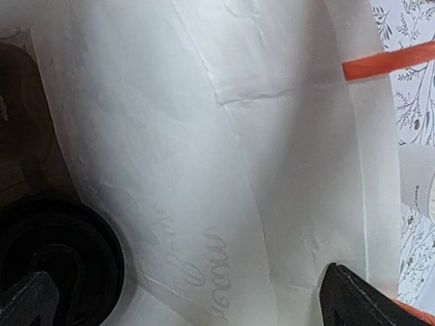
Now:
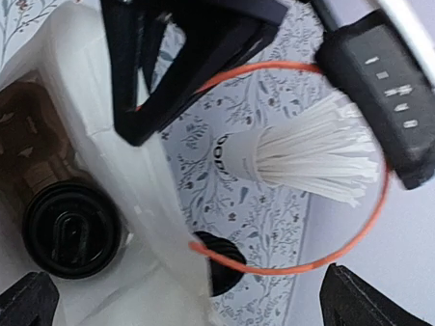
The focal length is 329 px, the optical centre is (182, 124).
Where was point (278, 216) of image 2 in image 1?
[420, 240]
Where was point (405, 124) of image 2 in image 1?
moved
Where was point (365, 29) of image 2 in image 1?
moved
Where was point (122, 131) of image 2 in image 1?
moved
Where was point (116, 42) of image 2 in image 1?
moved
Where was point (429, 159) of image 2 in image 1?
moved
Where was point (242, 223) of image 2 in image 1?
hidden
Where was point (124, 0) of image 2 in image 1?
moved
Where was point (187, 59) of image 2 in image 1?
moved
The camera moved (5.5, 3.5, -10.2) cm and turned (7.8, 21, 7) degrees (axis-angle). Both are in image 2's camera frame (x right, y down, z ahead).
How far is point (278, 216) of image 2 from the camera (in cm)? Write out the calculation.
Match in image 1: (420, 240)
Lens distortion: too large to triangulate
Estimated depth ~ 61.6 cm
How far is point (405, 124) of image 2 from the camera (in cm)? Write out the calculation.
Match in image 1: it moved, so can't triangulate
Estimated depth ~ 7.5 cm
